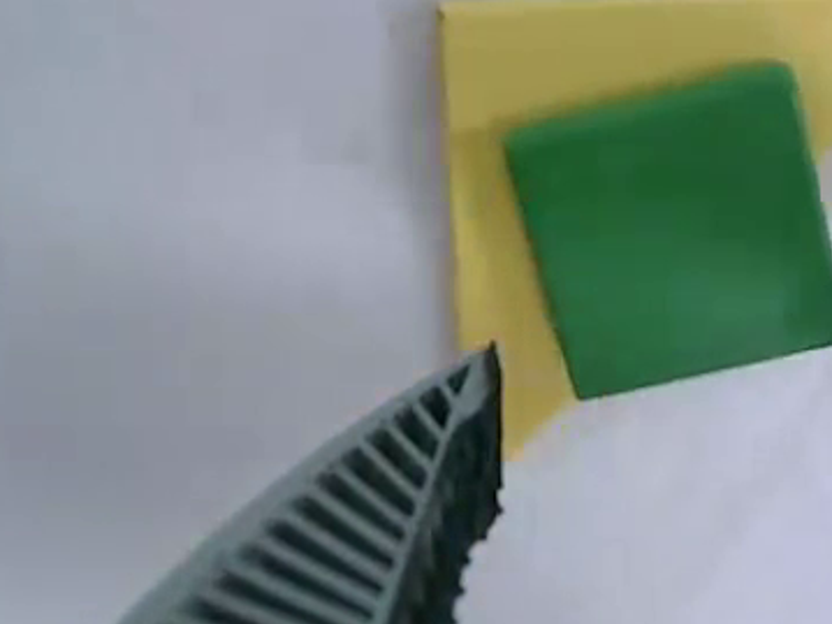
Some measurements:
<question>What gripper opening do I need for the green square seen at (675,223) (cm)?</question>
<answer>About 3.8 centimeters.</answer>
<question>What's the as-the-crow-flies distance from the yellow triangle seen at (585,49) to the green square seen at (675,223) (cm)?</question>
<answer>About 2.6 centimeters.</answer>
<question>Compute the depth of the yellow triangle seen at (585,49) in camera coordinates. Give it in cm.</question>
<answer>About 13.5 centimeters.</answer>
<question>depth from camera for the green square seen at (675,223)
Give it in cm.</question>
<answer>About 13.8 centimeters.</answer>
